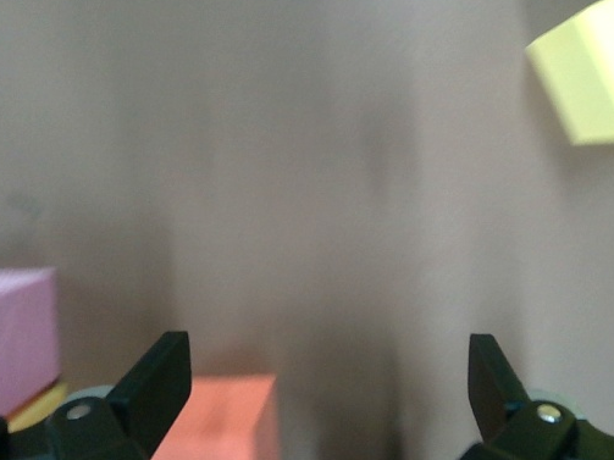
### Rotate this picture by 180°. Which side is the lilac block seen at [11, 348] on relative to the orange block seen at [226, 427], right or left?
right

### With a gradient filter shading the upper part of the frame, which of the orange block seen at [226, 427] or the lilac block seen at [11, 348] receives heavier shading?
the lilac block

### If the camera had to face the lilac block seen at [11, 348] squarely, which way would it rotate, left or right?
left

